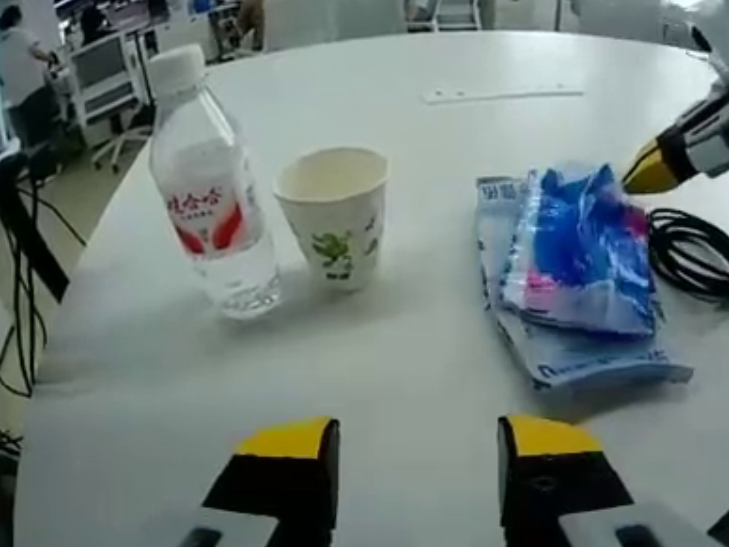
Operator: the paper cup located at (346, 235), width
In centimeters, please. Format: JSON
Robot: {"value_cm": 5.9}
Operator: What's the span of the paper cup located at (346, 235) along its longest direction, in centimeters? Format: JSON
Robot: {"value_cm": 9.1}
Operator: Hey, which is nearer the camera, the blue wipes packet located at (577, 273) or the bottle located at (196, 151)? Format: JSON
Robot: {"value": "bottle"}
